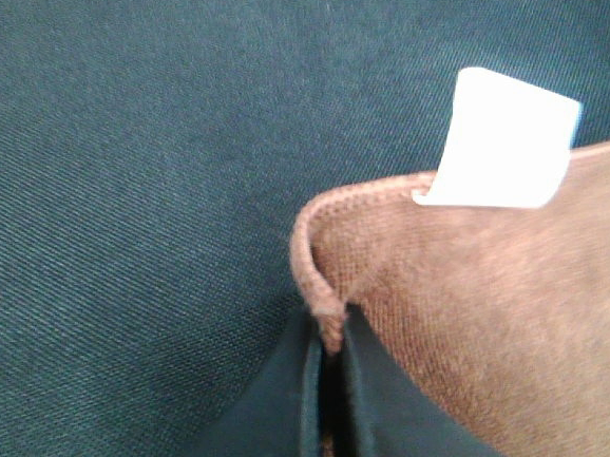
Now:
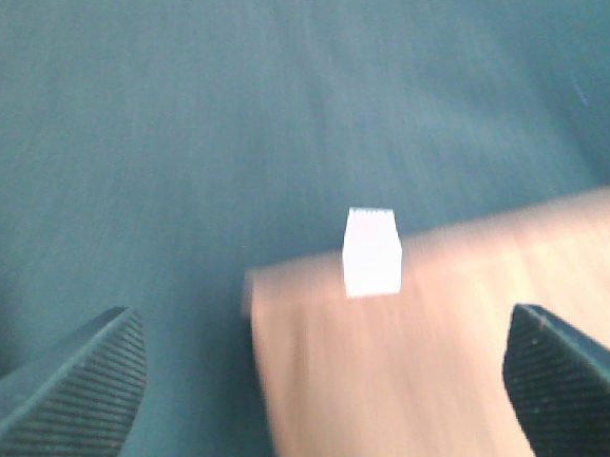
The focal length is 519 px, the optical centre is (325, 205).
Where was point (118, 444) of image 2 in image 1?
on the gripper
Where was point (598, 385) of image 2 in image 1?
on the gripper
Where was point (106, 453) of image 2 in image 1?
on the gripper
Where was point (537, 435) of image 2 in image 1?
on the gripper
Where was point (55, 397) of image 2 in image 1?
on the gripper
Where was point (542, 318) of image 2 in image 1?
on the gripper
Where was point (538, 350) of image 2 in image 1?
on the gripper
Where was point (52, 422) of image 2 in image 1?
on the gripper
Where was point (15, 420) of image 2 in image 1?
on the gripper
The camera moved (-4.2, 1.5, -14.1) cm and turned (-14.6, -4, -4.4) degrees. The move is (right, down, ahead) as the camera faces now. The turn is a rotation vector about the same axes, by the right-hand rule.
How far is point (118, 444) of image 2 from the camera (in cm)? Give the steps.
Match in image 1: it moves with the camera, so can't triangulate
Depth ≈ 10.7 cm
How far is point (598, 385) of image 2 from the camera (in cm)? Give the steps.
Match in image 1: it moves with the camera, so can't triangulate
Depth ≈ 8.7 cm
